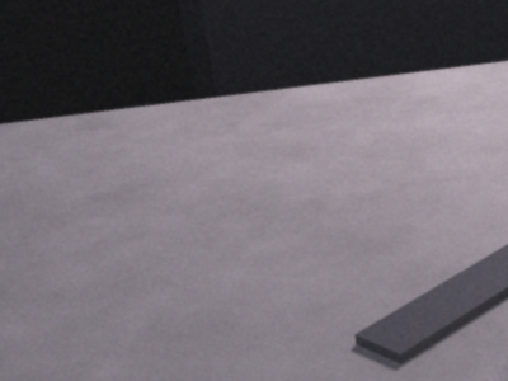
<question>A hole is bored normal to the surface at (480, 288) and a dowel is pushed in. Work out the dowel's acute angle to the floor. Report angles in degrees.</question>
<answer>90</answer>
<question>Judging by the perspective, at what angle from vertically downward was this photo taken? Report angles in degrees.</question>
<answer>68</answer>
